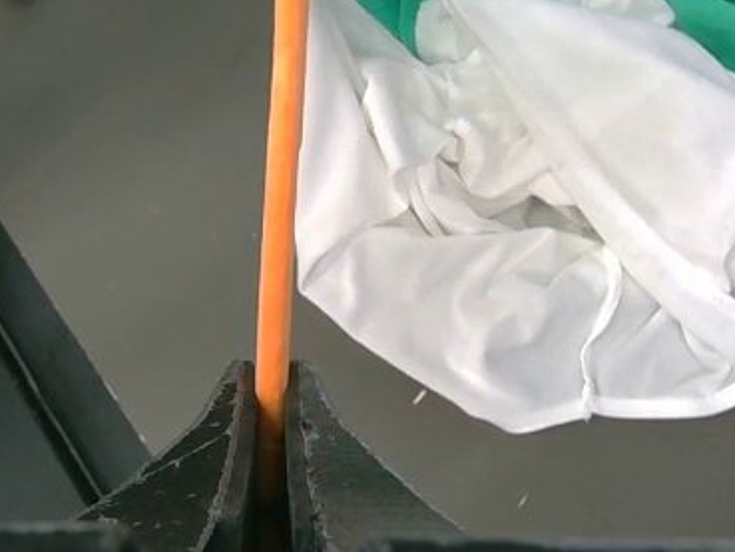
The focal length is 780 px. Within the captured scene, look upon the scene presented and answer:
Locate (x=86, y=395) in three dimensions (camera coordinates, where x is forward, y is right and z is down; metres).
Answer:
(0.402, -0.149, 0.063)

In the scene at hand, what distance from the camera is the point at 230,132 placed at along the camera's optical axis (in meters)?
0.422

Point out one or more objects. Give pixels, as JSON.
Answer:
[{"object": "hanger", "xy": [279, 86]}]

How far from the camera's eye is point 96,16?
1.539 ft

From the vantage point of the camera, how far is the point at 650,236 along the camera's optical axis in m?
0.323

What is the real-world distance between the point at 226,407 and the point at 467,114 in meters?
0.266

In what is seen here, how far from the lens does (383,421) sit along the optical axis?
35.9cm

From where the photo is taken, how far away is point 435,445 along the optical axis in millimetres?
351

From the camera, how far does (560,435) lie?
34.1 centimetres

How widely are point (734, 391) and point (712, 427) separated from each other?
0.059 ft

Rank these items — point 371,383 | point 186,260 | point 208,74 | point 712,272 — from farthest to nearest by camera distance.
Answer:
point 208,74 → point 186,260 → point 371,383 → point 712,272

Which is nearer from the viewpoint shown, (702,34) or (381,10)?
(702,34)

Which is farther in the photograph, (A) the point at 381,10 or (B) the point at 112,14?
(B) the point at 112,14

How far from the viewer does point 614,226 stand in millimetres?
327

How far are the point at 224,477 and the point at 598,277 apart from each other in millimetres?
269

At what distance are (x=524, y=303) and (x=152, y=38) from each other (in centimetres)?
27.2

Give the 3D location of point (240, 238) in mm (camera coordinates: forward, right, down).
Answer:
(402, -67, -20)

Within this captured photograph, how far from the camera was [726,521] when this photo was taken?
0.319 meters
